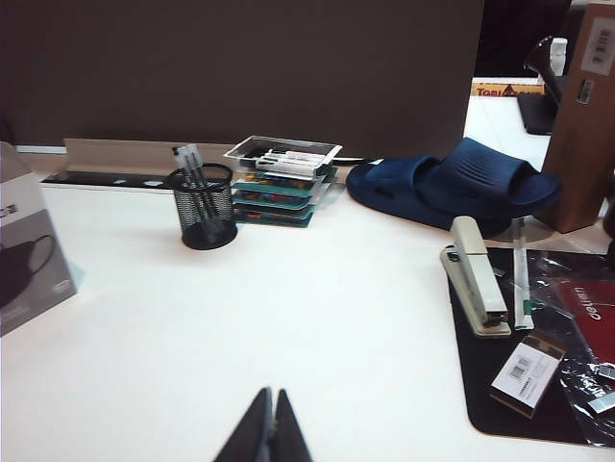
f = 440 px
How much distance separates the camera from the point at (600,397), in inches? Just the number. 15.7
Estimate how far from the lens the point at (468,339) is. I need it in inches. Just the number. 18.5
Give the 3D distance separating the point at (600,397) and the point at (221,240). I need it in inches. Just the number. 19.1
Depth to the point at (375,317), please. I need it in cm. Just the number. 50.5
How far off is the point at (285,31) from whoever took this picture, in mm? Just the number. 745
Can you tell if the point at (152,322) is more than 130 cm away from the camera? No
